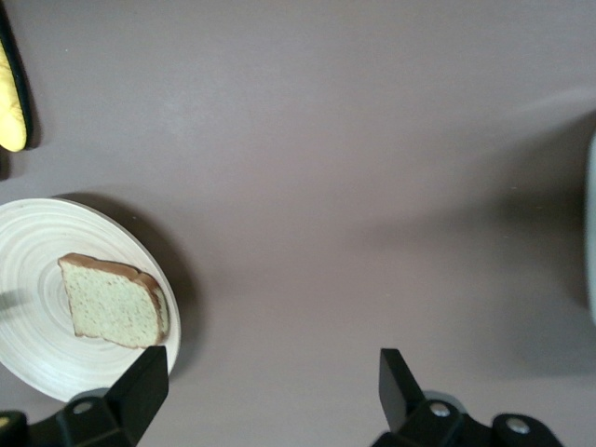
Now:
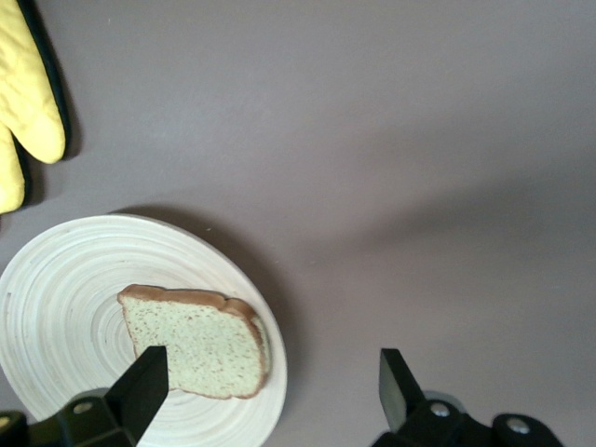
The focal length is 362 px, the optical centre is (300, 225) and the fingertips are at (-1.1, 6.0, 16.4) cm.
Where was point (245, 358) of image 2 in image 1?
[147, 318]
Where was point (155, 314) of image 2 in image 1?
[85, 277]
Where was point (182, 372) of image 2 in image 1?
[103, 324]
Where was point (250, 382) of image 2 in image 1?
[150, 337]
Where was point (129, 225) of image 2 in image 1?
[68, 208]
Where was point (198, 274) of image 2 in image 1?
[120, 251]
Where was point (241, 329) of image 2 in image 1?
[145, 296]
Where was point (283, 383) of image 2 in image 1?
[177, 341]
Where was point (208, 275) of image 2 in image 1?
[126, 253]
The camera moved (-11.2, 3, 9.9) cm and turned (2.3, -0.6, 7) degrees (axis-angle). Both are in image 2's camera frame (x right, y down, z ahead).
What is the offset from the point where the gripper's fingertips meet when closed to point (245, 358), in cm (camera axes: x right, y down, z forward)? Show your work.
Match in image 1: (147, 318)
Lens distortion: small
Without the rotation = (147, 318) rotated by (-2.3, 0.6, -7) degrees = (163, 351)
Disparity in x = 163 - 245 = -82 px
Pixels from centre = 163 - 300 = -137 px
Depth = (focal length × move right - pixels from centre × move ahead) / disparity = (362 × (-11.2) - (-137) × 9.9) / (-82) = (-4054.4 - (-1356.3)) / (-82) = -2698.1 / (-82) = 32.9 cm
Right of the camera = (x - centre x) × depth / focal length = (245 - 300) × 32.9 / 362 = -5.0 cm
Down from the camera = (y - centre y) × depth / focal length = (358 - 225) × 32.9 / 362 = 12.1 cm
From the fingertips = (right, down, depth) - fingertips = (-5.0, 12.1, 32.9) - (-1.1, 6.0, 16.4) = (-3.9, 6.1, 16.5) cm
Is that point where the fingertips would close? no
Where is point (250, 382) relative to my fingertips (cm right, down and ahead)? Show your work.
Match in image 1: (150, 337)
Lens distortion: small
Without the rotation = (150, 337) rotated by (-2.3, 0.6, -7) degrees = (168, 370)
Disparity in x = 168 - 250 = -82 px
Pixels from centre = 168 - 300 = -132 px
Depth = (focal length × move right - pixels from centre × move ahead) / disparity = (362 × (-11.2) - (-132) × 9.9) / (-82) = (-4054.4 - (-1306.8)) / (-82) = -2747.6 / (-82) = 33.5 cm
Right of the camera = (x - centre x) × depth / focal length = (250 - 300) × 33.5 / 362 = -4.6 cm
Down from the camera = (y - centre y) × depth / focal length = (382 - 225) × 33.5 / 362 = 14.5 cm
From the fingertips = (right, down, depth) - fingertips = (-4.6, 14.5, 33.5) - (-1.1, 6.0, 16.4) = (-3.5, 8.5, 17.1) cm
Is that point where the fingertips would close? no
